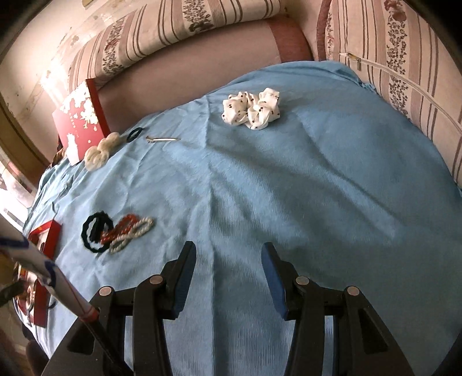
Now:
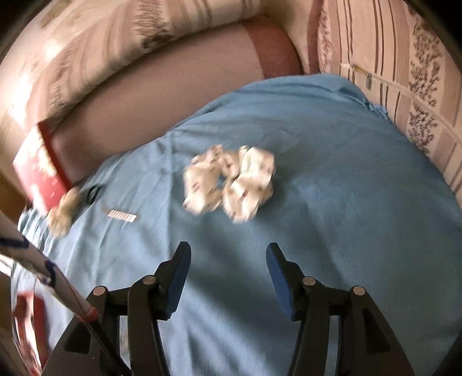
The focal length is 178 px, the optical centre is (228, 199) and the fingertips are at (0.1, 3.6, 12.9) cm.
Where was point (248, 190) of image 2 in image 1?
[263, 107]
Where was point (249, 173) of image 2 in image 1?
[264, 99]
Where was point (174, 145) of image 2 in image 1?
[210, 100]
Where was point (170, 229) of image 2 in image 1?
[208, 135]
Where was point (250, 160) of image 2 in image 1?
[265, 93]
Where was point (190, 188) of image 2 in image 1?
[226, 108]
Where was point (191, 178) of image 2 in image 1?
[226, 102]
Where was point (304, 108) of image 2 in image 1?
[309, 80]
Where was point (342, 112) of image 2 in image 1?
[337, 84]
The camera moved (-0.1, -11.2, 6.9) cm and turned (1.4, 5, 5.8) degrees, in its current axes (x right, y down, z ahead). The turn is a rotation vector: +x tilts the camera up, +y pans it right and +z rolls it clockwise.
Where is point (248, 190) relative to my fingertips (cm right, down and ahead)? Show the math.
Same point in image 1: (263, 107)
Lens distortion: too large to triangulate
Estimated depth ≈ 14.7 cm
Right of the camera = (x − centre x) × depth / focal length = (248 − 228) × 14.7 / 178 = 1.7 cm
Down from the camera = (y − centre y) × depth / focal length = (190 − 199) × 14.7 / 178 = -0.7 cm
From the fingertips = (right, down, depth) − fingertips = (1.7, -0.7, 14.7) − (0.1, 3.6, 12.9) = (1.6, -4.3, 1.8) cm
Between the fingers? no
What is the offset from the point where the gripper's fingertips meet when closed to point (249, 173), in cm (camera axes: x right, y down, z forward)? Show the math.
Same point in image 1: (264, 99)
Lens distortion: too large to triangulate
Estimated depth ≈ 14.9 cm
Right of the camera = (x − centre x) × depth / focal length = (249 − 228) × 14.9 / 178 = 1.8 cm
Down from the camera = (y − centre y) × depth / focal length = (173 − 199) × 14.9 / 178 = -2.2 cm
From the fingertips = (right, down, depth) − fingertips = (1.8, -2.2, 14.9) − (0.1, 3.6, 12.9) = (1.7, -5.8, 2.0) cm
Between the fingers? no
